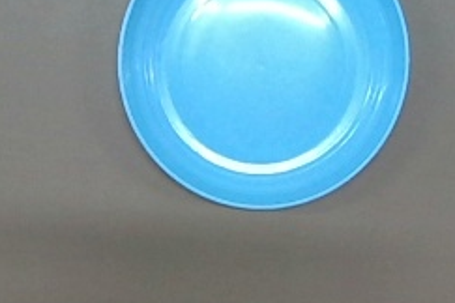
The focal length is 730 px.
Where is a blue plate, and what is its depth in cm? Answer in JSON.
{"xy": [266, 45], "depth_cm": 50.5}
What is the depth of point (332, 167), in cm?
51.6
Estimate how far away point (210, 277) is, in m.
0.55
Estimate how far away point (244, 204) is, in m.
0.51
